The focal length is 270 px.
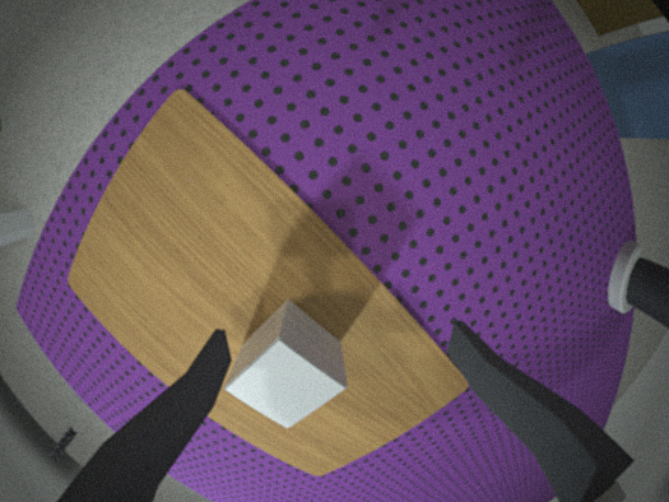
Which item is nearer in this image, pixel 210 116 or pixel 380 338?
pixel 210 116

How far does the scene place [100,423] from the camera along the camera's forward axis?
130.2 centimetres

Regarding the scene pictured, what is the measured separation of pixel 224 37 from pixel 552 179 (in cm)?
27.0

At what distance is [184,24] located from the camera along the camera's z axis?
0.792 meters

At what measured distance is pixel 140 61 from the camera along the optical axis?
2.661 feet

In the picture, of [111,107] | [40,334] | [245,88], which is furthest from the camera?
[111,107]

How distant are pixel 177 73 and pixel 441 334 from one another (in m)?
0.274

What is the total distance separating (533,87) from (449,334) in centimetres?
21.9

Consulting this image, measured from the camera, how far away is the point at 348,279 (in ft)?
0.567

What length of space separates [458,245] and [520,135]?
104mm

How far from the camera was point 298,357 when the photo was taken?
0.421ft

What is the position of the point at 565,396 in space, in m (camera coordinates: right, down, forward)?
(0.339, 0.198, 0.242)

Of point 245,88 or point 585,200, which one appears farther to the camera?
point 585,200

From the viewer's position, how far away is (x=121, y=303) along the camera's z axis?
0.165m

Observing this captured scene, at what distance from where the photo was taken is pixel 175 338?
175 mm

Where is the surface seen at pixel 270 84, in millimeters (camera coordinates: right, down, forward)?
(-38, -105, 143)

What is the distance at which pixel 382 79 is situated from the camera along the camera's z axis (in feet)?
0.481

